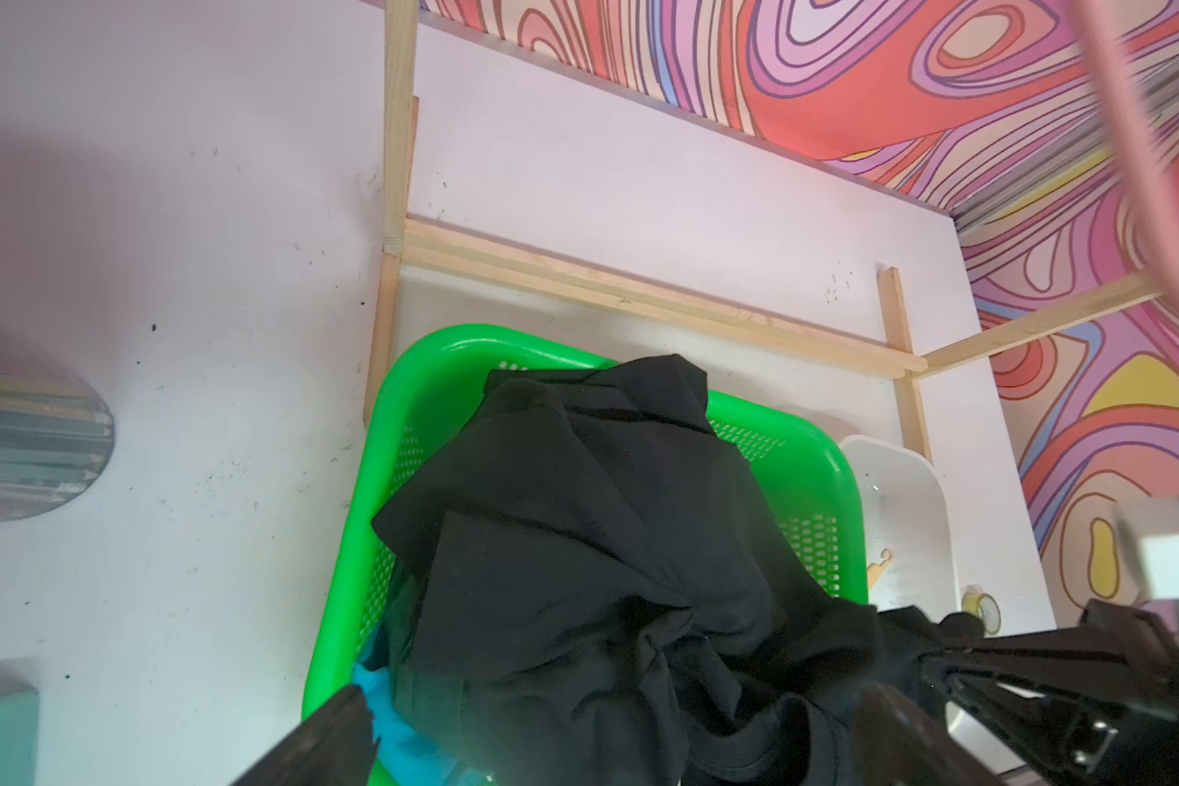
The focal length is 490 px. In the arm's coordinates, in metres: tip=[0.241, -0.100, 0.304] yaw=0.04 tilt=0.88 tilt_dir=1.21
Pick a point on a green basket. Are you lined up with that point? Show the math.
Green basket: at (431, 394)
Where the gripper would land if lowered straight down: (465, 652)
Offset right in the picture ≈ -0.023 m
Offset up in the picture ≈ 0.141 m
Picture right, in the arm's axes = (cos(yaw), sin(yaw)) = (cos(0.04), sin(0.04)) = (0.999, 0.040)
Picture up, in the arm's axes = (-sin(yaw), cos(yaw)) = (-0.040, 0.999)
Move = offset right × picture right + offset up × picture up = -0.023 × (0.999, 0.040) + 0.141 × (-0.040, 0.999) = (-0.029, 0.140) m
Goal = tip + move = (0.241, -0.100) + (-0.029, 0.140) = (0.212, 0.040) m
Distance to move = √((-0.029)² + 0.140²) = 0.143 m
Lined up (within 0.02 m)? 0.143 ≥ 0.02, so no
